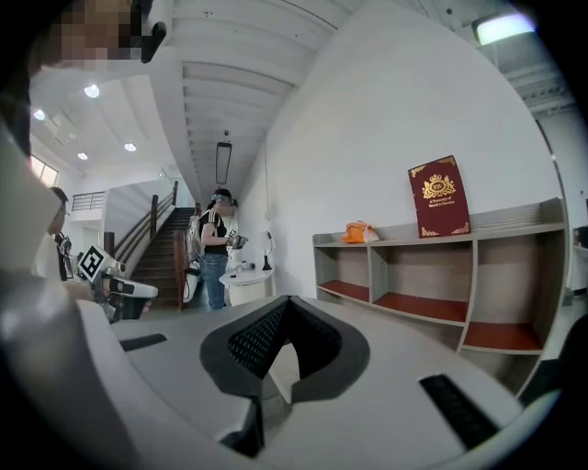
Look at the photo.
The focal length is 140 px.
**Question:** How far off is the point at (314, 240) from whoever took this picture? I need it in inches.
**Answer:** Approximately 28.1 in.

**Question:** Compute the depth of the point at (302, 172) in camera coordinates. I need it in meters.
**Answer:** I'd estimate 1.011 m.

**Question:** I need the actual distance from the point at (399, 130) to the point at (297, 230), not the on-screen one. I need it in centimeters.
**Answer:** Estimated: 90.6 cm.

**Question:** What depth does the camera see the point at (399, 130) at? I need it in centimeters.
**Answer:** 38.9 cm.

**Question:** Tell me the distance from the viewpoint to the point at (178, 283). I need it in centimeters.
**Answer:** It's about 188.1 cm away.

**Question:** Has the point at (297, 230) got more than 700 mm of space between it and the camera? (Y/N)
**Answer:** Y

